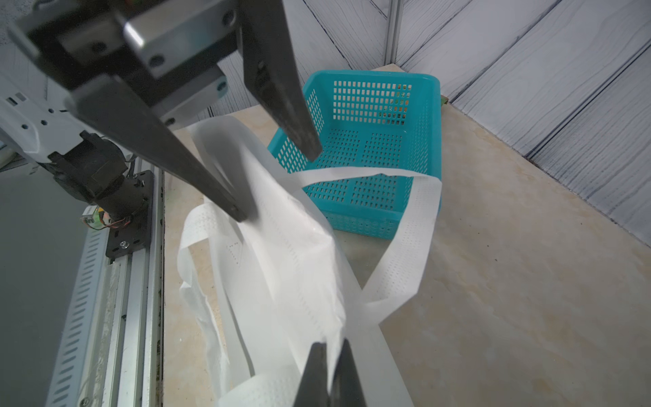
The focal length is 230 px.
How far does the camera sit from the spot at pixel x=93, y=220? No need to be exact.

Somewhere near 0.43 m.

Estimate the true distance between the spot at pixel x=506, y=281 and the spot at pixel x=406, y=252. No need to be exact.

About 0.28 m apart.

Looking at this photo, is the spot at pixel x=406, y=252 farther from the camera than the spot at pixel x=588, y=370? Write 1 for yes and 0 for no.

0

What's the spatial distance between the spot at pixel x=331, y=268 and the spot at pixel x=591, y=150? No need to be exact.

Close to 0.50 m.

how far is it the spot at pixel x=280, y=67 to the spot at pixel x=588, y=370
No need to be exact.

My estimate is 0.43 m.

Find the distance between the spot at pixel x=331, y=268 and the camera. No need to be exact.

About 0.10 m.

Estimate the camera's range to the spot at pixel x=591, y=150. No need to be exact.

Estimated at 0.35 m.

